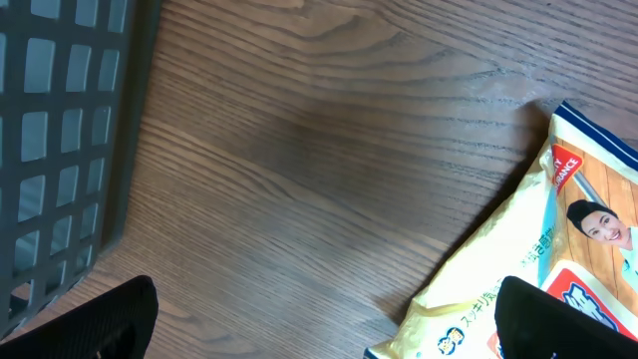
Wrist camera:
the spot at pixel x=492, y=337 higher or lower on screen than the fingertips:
lower
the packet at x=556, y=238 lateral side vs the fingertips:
right
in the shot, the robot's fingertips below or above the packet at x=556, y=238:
below
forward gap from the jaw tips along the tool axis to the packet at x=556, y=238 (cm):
8.4
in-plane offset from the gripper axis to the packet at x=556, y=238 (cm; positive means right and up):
(14.0, -4.2)
